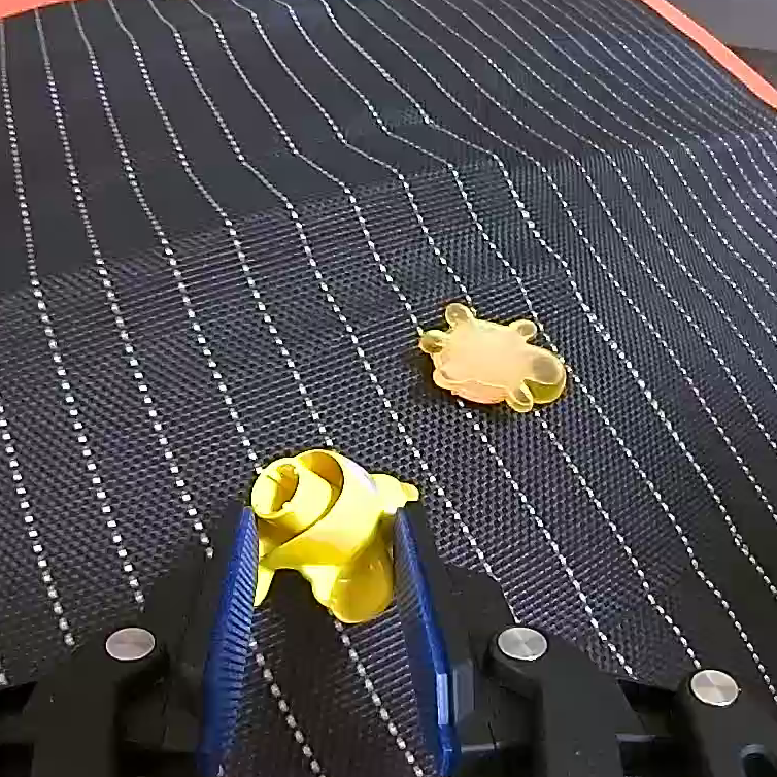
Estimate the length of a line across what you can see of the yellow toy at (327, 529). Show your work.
Physical size: about 2.9 cm
Endpoints: (314, 596), (342, 456)
Apparent size = sqrt((342 - 314)^2 + (596 - 456)^2) = 143 px
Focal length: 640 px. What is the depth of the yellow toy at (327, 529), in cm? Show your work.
Depth = focal length * physical size / apparent size = 640 * 2.9 / 143 = 13.0 cm
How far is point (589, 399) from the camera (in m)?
0.182
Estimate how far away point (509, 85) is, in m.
0.272
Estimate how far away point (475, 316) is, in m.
0.174
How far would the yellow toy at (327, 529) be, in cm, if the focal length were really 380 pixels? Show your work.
Depth = focal length * physical size / apparent size = 380 * 2.9 / 143 = 7.7 cm
